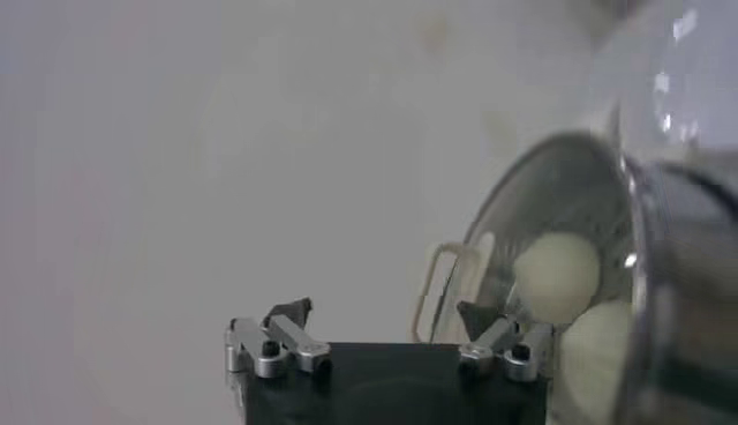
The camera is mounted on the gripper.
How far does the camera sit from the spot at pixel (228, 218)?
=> It's 24.0 inches away.
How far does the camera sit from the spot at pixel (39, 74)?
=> It's 24.5 inches away.
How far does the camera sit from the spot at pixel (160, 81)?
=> It's 25.5 inches away.
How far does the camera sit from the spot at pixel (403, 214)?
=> It's 25.2 inches away.
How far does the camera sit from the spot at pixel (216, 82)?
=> It's 25.7 inches away.
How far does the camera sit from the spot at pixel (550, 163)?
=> It's 12.4 inches away.
